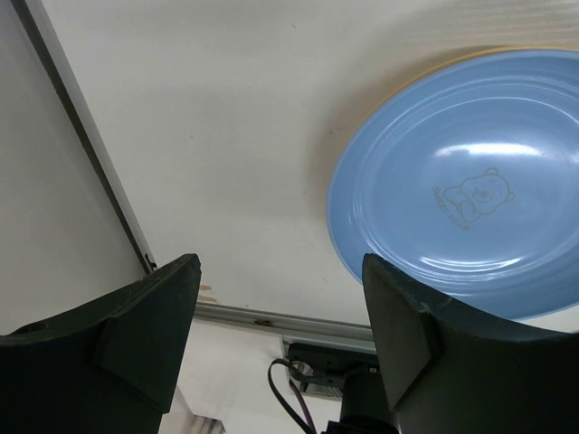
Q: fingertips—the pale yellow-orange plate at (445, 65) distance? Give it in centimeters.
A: 13.1 cm
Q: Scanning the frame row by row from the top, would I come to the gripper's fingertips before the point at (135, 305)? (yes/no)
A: yes
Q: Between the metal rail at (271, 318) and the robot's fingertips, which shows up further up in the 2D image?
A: the robot's fingertips
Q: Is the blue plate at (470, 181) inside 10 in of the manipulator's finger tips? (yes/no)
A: yes
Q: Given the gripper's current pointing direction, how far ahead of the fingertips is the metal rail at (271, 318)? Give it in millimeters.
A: 85 mm
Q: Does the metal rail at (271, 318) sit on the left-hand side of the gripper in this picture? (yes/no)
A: yes
